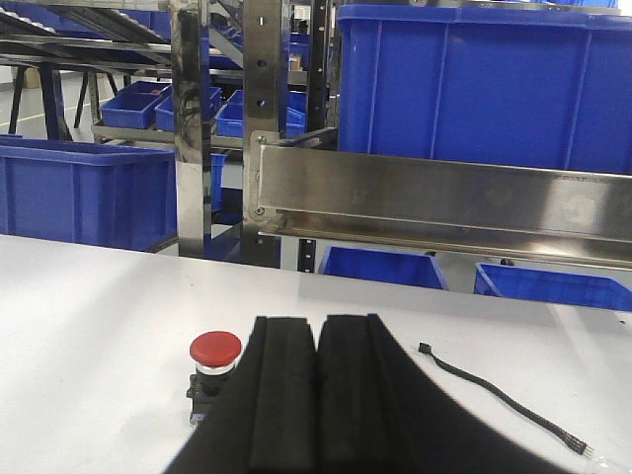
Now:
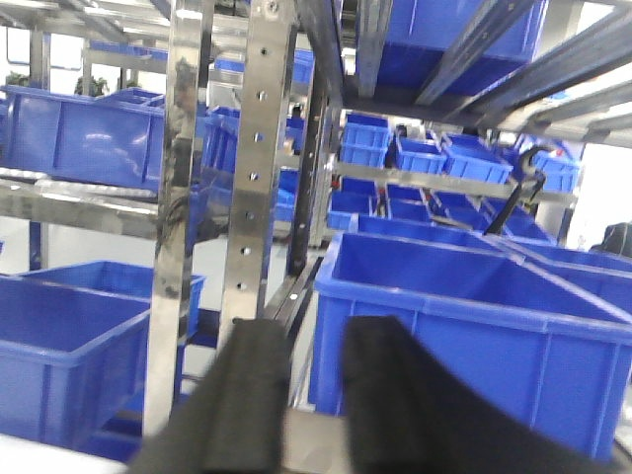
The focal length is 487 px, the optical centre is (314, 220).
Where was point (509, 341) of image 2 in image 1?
[547, 50]
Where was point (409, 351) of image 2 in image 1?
on the gripper
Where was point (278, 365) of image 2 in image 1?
on the gripper
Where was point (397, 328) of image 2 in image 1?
on the gripper
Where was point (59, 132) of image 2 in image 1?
out of view
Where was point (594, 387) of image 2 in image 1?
out of view
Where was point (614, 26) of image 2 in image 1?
out of view
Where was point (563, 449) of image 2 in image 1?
on the gripper
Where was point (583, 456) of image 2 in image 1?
on the gripper
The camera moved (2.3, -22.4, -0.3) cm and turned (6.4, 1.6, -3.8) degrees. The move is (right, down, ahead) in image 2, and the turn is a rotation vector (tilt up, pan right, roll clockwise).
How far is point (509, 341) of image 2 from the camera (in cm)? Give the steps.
Same point in image 1: (547, 50)
Lens distortion: small
Without the rotation = (547, 50) rotated by (-6.4, -1.6, 3.8) degrees = (532, 125)
Shift in y = 125 - 341 = -216 px
Pixels from centre = 125 - 220 = -95 px
Depth = (focal length * move down - pixels from centre * move ahead) / shift = (487 * (-22.4) - (-95) * (-0.3)) / (-216) = (-10908.8 - 28.5) / (-216) = -10937.3 / (-216) = 50.6 cm
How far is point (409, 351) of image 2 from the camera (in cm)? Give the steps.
Same point in image 1: it moves with the camera, so can't triangulate
Depth: about 10.6 cm
